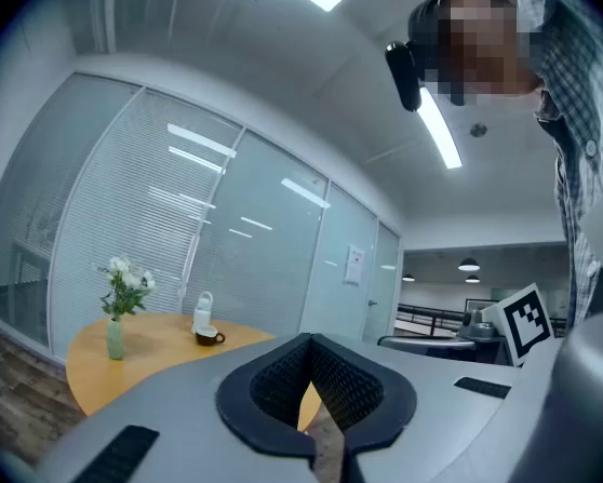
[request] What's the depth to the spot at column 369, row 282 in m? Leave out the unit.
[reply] 2.2
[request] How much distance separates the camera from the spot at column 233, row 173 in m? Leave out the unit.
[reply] 1.3
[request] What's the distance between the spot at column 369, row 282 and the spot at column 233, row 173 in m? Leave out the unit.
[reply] 2.1
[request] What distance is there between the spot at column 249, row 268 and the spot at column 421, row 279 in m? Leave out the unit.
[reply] 4.3
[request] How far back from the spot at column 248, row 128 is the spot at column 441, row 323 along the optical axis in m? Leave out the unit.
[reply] 0.9
